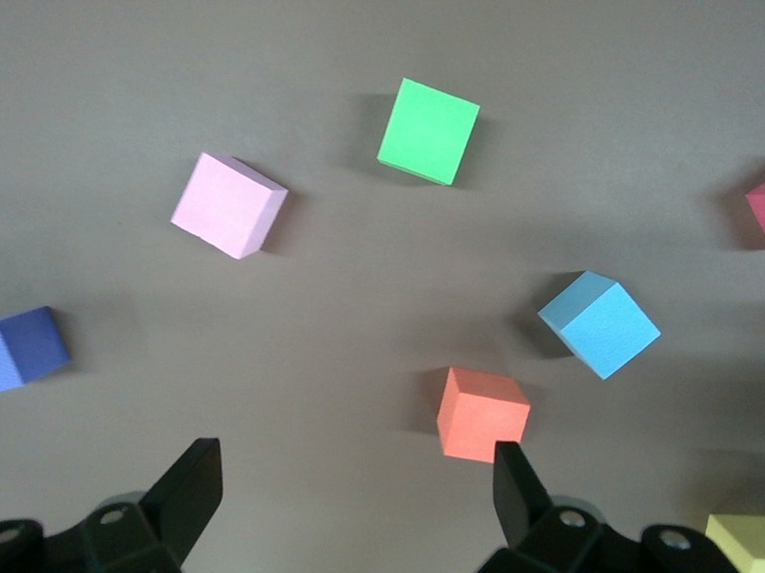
[request] camera to the orange block at (x=484, y=406) distance pls
Give it in centimetres. Reply in plain English.
[reply] The range from the camera to the orange block at (x=484, y=406) is 39.3 cm.
[request] camera to the green block at (x=432, y=122) distance pls
Give it in centimetres. Reply in plain English.
[reply] The range from the camera to the green block at (x=432, y=122) is 34.5 cm.
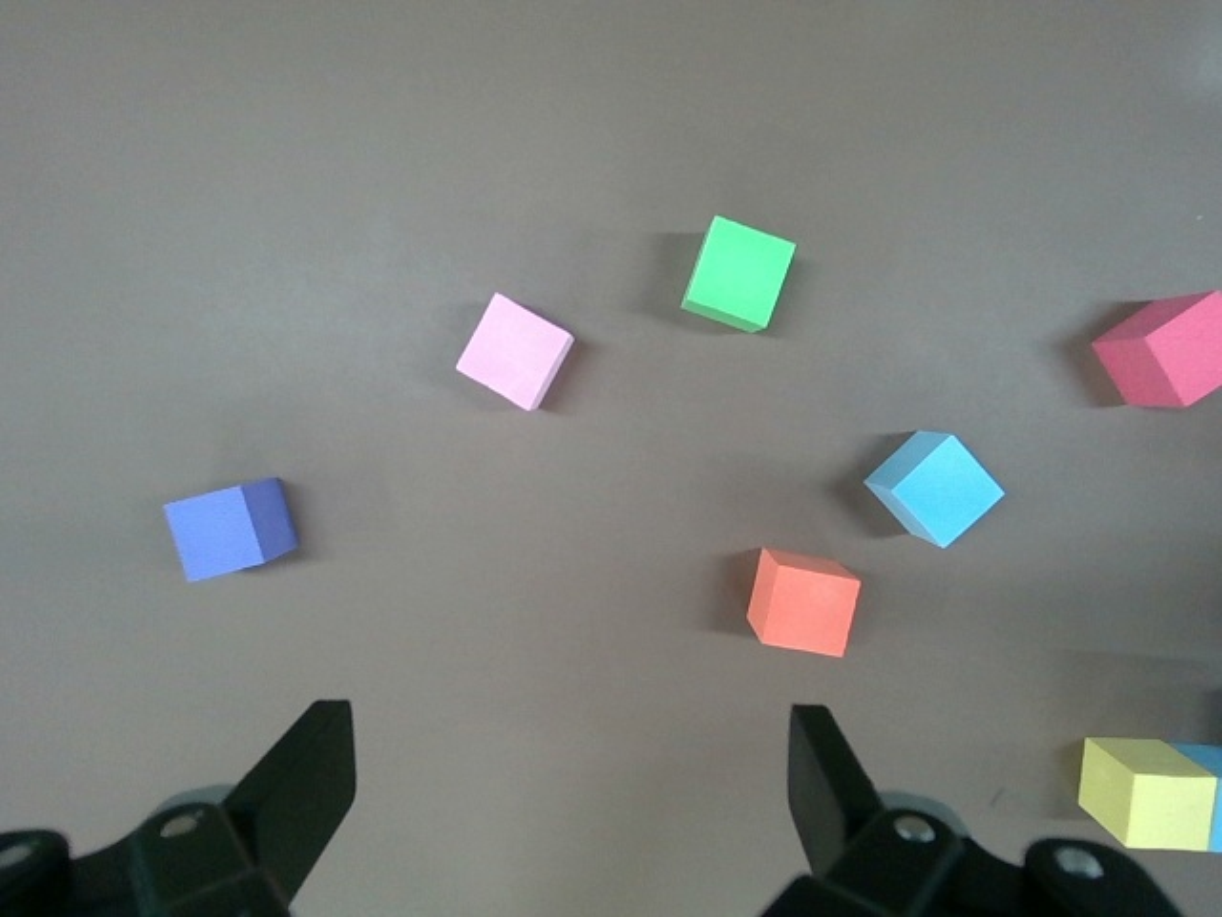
[request] camera to the blue block at (x=936, y=488) distance pls
Give it in centimetres. Reply in plain English.
[reply] The range from the camera to the blue block at (x=936, y=488) is 53.2 cm.
[request] camera to the orange block at (x=804, y=597) distance pls
Give it in centimetres. Reply in plain English.
[reply] The range from the camera to the orange block at (x=804, y=597) is 54.1 cm.
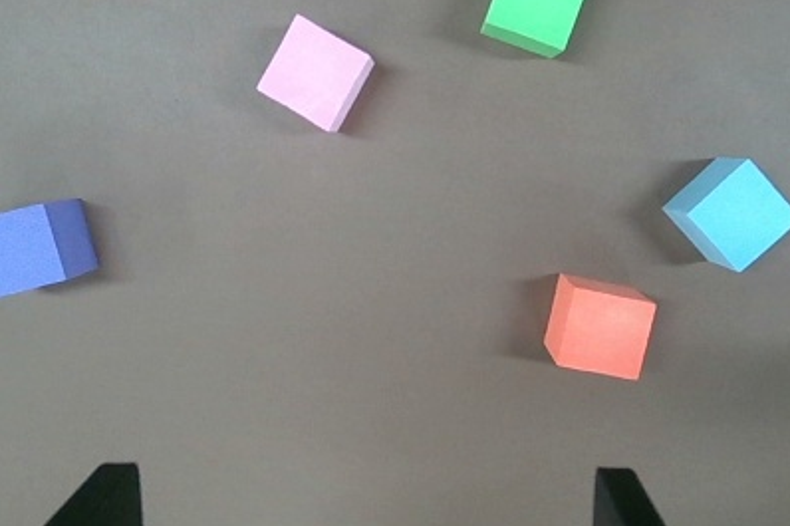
[request] camera to the blue cube at (x=32, y=247) distance pls
Give it in centimetres. Reply in plain English.
[reply] The range from the camera to the blue cube at (x=32, y=247) is 57.1 cm.
[request] camera to the orange block at (x=600, y=320) distance pls
Give it in centimetres. Reply in plain English.
[reply] The range from the camera to the orange block at (x=600, y=320) is 56.6 cm.
